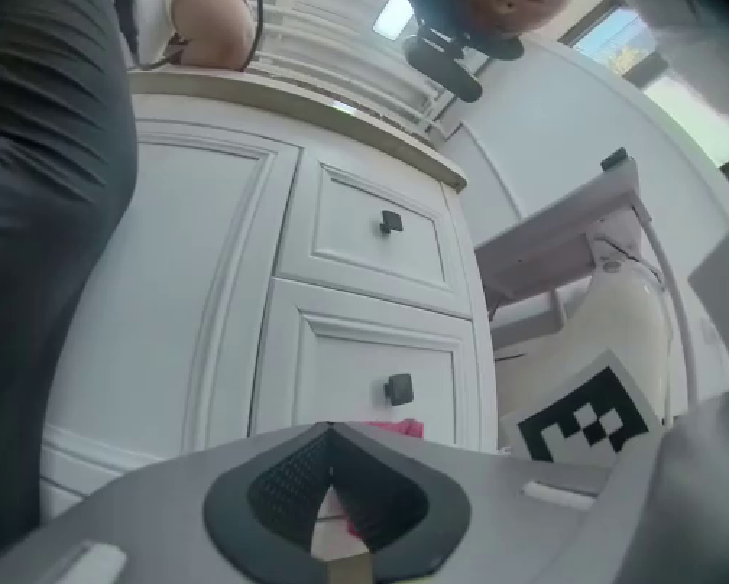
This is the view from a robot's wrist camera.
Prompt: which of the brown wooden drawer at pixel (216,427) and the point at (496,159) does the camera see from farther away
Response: No brown wooden drawer in view, so I can't say.

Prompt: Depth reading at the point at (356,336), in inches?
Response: 8.4 inches

